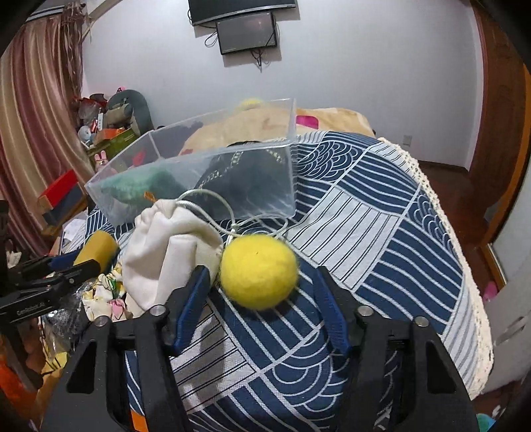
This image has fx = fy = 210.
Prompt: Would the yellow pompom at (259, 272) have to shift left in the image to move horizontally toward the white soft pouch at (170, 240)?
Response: yes

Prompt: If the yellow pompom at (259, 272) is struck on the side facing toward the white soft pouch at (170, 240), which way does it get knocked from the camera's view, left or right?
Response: right

